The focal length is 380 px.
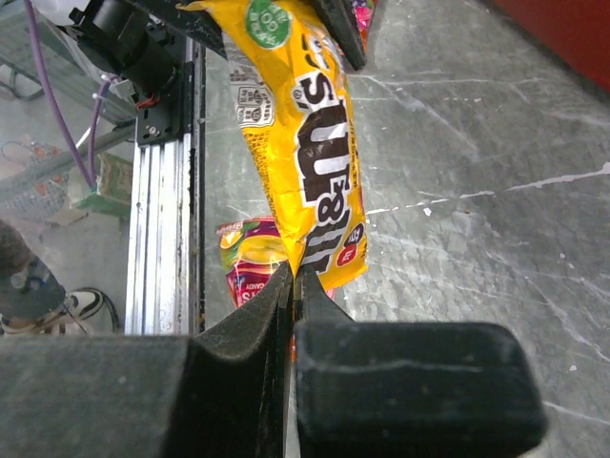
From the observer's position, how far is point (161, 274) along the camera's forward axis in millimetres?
452

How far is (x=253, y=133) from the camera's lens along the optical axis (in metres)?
0.13

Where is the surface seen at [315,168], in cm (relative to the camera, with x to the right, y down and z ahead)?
(0.1, -1.9, 12.6)

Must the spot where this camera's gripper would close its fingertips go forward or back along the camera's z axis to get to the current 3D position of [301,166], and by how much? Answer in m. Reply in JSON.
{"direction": "back", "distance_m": 0.025}

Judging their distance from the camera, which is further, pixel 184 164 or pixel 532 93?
pixel 184 164

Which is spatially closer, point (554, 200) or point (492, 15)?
point (554, 200)

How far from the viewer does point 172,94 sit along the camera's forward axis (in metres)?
0.51

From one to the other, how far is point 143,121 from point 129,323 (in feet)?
0.89

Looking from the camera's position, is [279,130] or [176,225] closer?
[279,130]

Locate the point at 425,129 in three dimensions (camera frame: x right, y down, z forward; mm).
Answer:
(119, -102, 394)

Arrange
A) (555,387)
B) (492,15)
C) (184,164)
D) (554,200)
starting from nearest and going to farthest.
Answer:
(555,387) < (554,200) < (492,15) < (184,164)

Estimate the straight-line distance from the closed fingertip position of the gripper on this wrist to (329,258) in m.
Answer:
0.01

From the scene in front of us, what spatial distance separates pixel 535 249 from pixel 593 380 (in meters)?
0.11

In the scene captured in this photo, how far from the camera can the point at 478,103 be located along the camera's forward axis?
0.38m

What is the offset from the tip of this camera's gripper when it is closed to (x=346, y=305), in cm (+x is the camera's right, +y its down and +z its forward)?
(3.7, 6.2, 22.4)

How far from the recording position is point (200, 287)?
435 mm

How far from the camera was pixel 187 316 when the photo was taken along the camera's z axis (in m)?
0.43

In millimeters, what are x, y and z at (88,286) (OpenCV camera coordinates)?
(-909, 245, 1507)

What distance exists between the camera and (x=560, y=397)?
300 millimetres

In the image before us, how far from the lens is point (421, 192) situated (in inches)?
14.91

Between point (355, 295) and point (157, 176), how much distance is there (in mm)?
304

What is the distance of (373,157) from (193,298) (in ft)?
0.85

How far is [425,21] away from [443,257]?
10.74 inches

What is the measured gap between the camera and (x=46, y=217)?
1.57 metres

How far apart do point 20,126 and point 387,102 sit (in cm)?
202.2

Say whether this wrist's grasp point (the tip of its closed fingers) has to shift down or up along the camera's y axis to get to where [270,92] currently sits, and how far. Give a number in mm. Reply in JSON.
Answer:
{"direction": "up", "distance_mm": 62}

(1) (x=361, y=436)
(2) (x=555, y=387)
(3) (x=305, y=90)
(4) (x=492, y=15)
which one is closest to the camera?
(1) (x=361, y=436)
